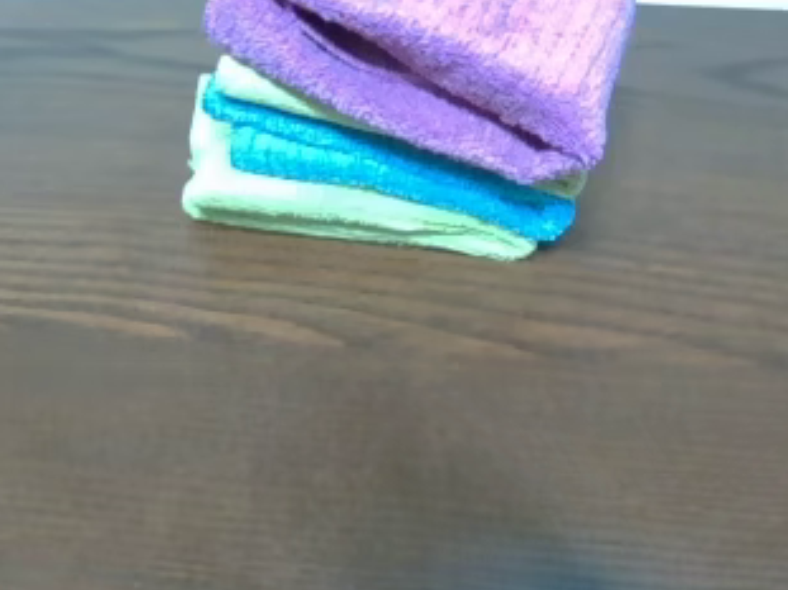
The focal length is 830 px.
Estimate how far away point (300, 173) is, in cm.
34.1
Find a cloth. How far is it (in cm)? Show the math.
Location: (437, 16)
Edge pixels: (219, 45), (624, 45)
Span in the image = 624 − 219 = 405 px
Physical span ≈ 15.1 cm
Distance = focal length × physical span / span in the image = 830 × 15.1 / 405 = 30.9 cm
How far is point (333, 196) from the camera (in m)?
0.34
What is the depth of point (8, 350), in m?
0.32
